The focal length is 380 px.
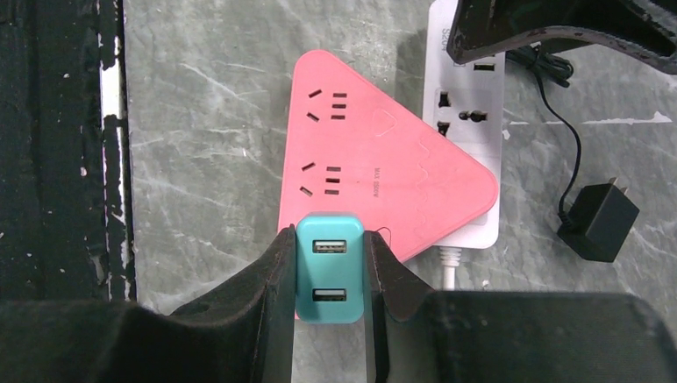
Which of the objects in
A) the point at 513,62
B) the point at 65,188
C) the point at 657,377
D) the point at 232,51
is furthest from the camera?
the point at 513,62

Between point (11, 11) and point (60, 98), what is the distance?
0.168ft

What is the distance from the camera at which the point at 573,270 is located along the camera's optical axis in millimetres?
288

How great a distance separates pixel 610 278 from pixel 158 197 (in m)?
0.34

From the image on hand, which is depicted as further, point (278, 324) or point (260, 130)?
point (260, 130)

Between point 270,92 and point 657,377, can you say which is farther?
point 270,92

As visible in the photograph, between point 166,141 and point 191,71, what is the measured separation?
0.04 meters

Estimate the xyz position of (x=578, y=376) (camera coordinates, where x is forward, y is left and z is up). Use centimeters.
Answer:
(2.9, -1.9, -1.5)

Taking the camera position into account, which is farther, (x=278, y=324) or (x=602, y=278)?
(x=602, y=278)

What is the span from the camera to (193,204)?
22.6 centimetres

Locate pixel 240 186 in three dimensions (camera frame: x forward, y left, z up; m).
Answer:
(0.233, 0.059, 0.003)

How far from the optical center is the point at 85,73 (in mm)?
217

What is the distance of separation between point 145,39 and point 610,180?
345 millimetres

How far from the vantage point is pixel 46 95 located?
210mm

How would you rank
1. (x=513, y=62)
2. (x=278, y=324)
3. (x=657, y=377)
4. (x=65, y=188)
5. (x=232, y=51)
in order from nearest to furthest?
(x=657, y=377) < (x=278, y=324) < (x=65, y=188) < (x=232, y=51) < (x=513, y=62)

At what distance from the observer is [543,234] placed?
0.28 metres

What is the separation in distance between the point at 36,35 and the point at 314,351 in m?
0.24

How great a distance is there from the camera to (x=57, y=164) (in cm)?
20.9

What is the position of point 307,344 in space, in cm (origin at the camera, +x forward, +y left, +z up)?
(23.5, 1.9, -9.5)

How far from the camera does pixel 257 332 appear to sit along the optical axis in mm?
71

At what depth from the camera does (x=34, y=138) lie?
0.21 metres

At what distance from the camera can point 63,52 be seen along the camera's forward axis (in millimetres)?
214

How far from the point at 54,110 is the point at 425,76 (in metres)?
0.21
